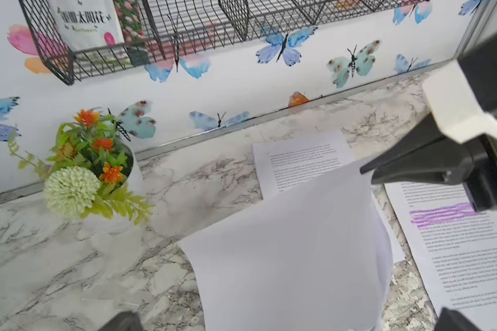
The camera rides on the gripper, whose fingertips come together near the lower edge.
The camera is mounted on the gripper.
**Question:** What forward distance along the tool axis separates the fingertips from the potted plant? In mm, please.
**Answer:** approximately 284 millimetres

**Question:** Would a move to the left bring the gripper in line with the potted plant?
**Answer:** yes

